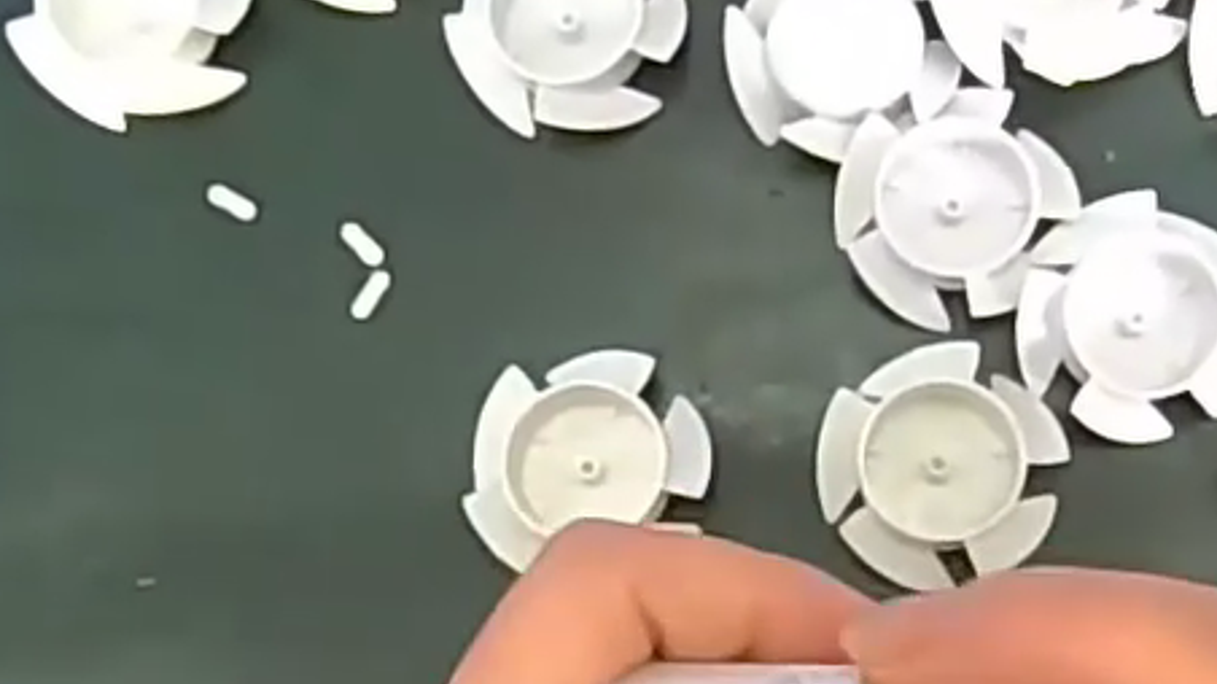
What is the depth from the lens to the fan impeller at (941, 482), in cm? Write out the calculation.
Edges: (814, 460), (1069, 460)
True size across the line of sight ≈ 4.4 cm
Size in the image = 1069 - 814 = 255 px
Focal length ≈ 1520 px
Depth = focal length × true size / size in the image = 1520 × 4.4 / 255 = 26.2 cm
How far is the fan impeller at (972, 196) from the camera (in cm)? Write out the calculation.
Edges: (834, 207), (1080, 207)
True size across the line of sight ≈ 4.3 cm
Size in the image = 1080 - 834 = 246 px
Depth = focal length × true size / size in the image = 1520 × 4.3 / 246 = 26.6 cm
